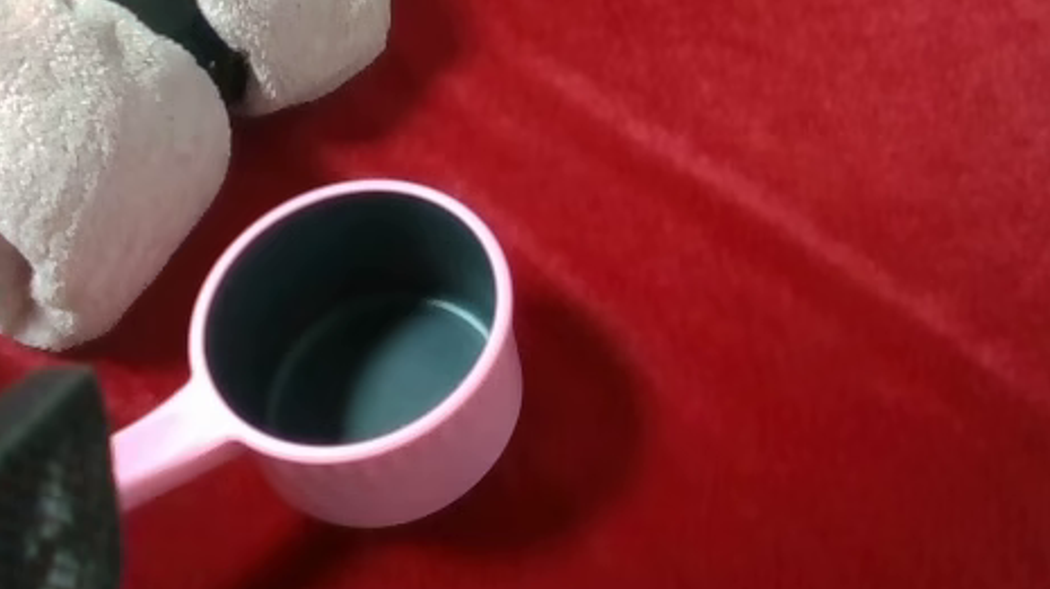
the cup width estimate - 8.6 cm
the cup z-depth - 42.0 cm
